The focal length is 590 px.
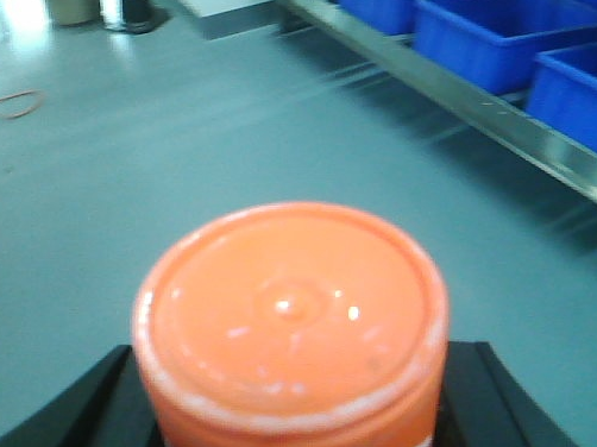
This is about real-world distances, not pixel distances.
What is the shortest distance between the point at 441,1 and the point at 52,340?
1.418 m

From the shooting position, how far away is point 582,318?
1490 millimetres

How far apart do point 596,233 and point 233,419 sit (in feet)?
6.000

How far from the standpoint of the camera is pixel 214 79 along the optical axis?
238.0cm

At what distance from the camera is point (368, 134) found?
207.1 cm

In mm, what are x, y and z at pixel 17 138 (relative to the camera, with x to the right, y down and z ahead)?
(-1006, -305, 2105)

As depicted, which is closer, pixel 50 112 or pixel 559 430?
pixel 559 430

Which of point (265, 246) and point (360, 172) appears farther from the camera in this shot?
point (360, 172)

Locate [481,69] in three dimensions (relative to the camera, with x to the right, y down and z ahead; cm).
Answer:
(49.4, -41.8, 159.9)

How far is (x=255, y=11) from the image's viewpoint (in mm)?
2643

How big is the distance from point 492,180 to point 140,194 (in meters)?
1.120

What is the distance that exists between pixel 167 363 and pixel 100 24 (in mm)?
2978

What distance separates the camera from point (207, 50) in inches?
100.61

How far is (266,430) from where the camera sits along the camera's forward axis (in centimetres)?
8.4

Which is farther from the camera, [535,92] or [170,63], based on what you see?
[170,63]

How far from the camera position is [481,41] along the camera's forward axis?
156.3 centimetres

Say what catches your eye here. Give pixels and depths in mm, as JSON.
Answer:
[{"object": "orange canister", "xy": [289, 313], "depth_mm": 96}]

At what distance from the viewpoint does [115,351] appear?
11.7 cm
